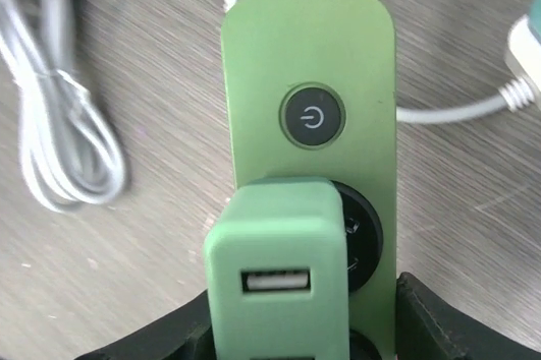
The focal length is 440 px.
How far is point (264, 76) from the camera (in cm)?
11.5
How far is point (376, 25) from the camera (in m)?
0.113
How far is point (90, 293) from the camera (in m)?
0.345
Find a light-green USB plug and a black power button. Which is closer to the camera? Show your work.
Light-green USB plug: at (276, 239), depth ≈ 8.8 cm
Black power button: at (312, 109), depth ≈ 11.7 cm
Compare the depths: 8.8 < 11.7
Closer to the camera: light-green USB plug
